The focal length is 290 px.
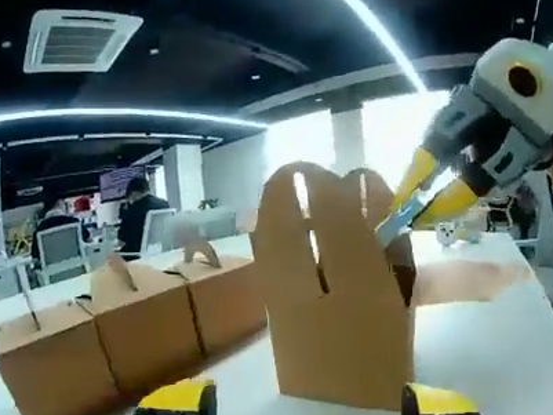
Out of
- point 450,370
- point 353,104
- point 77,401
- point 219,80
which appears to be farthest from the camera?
point 353,104

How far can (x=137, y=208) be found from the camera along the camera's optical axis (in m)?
2.300

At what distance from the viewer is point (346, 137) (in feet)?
15.337

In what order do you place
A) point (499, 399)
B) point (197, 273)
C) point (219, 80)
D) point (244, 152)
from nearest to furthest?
point (499, 399), point (197, 273), point (219, 80), point (244, 152)

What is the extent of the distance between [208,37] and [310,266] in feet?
10.343

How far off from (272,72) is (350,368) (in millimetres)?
4048

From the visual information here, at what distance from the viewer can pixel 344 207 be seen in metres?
0.139

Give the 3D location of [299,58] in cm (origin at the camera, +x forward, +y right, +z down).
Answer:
(340.5, 25.6, -193.6)

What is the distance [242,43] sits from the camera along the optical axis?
285.3 cm

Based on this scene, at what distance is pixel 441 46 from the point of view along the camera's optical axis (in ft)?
9.204

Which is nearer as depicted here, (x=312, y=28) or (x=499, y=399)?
(x=499, y=399)

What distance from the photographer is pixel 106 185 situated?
287.1cm

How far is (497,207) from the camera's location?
2755 mm

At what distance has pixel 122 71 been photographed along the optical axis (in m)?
2.705

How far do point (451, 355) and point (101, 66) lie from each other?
311.6 centimetres

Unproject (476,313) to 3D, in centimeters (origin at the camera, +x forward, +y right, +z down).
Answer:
(27.1, 23.9, 11.9)

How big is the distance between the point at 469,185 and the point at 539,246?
1.724m

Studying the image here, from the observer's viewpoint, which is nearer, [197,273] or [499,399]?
[499,399]

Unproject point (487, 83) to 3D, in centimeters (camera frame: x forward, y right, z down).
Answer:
(16.3, 15.3, -10.2)

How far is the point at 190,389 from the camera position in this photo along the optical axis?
0.089 meters

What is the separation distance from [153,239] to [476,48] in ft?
13.877

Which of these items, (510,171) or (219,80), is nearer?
(510,171)

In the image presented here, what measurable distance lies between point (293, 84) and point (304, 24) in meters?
1.578
